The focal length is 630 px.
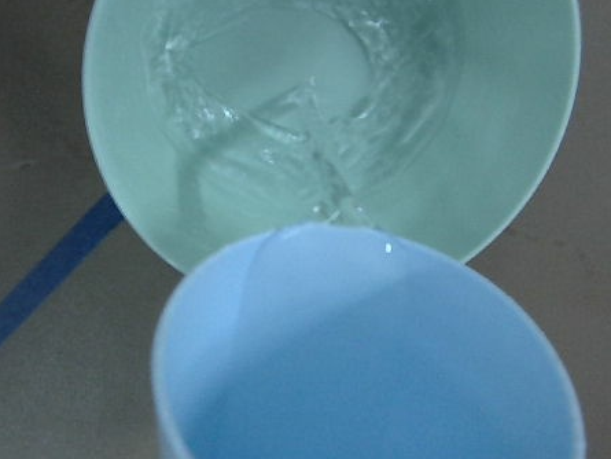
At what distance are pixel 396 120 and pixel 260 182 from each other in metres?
0.047

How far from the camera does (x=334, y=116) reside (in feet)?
0.641

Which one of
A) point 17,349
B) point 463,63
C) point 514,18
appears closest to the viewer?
point 514,18

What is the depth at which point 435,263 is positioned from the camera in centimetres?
14.2

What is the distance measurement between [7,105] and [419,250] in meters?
0.125

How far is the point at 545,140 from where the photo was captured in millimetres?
167

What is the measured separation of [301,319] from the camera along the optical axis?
5.95 inches

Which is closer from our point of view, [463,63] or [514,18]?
[514,18]

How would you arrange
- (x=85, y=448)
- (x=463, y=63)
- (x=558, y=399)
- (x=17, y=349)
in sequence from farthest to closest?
(x=85, y=448)
(x=17, y=349)
(x=463, y=63)
(x=558, y=399)

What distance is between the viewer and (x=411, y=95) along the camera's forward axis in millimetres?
196

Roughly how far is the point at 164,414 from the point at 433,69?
0.433 ft

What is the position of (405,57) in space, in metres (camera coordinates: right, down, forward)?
(0.030, -0.052, 0.191)

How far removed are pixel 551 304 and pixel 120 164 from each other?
17.1 centimetres

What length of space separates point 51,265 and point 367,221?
103 mm

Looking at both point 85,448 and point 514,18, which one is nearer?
point 514,18

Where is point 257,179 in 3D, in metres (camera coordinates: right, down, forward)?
(-0.015, -0.016, 0.198)

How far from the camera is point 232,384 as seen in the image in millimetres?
152

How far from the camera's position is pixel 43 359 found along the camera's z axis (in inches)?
8.49

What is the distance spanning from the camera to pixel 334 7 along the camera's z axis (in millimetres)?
182

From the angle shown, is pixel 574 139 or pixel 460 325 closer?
pixel 460 325

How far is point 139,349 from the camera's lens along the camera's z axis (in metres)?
0.221

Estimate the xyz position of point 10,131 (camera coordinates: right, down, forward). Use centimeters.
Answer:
(-8.8, -2.9, 18.2)

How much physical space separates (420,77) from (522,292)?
0.311 ft
